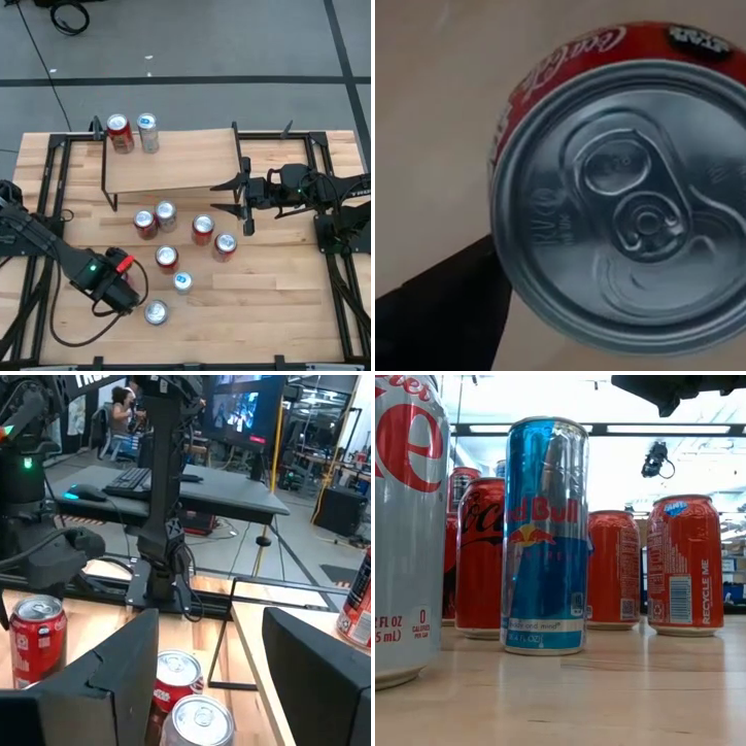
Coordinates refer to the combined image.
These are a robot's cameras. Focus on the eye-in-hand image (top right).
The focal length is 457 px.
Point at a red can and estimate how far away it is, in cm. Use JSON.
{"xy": [651, 188], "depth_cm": 7.7}
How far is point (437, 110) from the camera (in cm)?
19.6
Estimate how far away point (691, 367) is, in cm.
22.9
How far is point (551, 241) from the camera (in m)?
0.08
